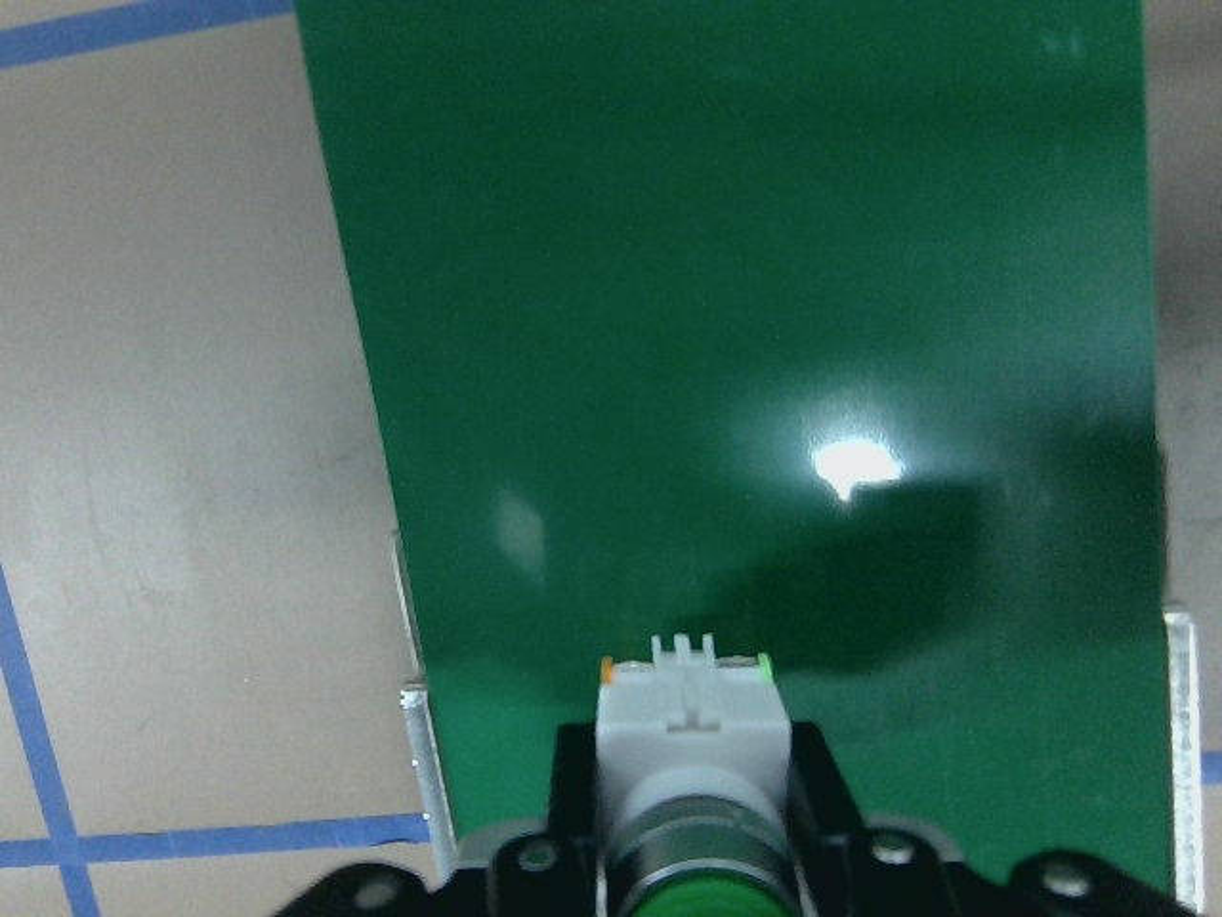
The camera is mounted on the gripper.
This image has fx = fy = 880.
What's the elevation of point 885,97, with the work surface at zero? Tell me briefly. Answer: It's 71 mm up.
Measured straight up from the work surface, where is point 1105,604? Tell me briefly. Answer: It's 72 mm up.
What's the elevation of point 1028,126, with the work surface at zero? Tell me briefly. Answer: It's 72 mm up.
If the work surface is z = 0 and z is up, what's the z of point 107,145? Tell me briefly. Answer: It's 0 mm up.
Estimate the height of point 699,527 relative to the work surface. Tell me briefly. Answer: It's 71 mm up.
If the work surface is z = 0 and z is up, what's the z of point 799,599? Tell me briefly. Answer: Its height is 71 mm.
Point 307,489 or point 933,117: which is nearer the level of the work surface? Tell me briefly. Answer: It's point 307,489.
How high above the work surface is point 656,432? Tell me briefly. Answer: Its height is 71 mm.
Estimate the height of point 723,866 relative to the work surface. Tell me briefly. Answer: Its height is 136 mm.
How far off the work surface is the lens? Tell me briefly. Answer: The camera is at 242 mm.
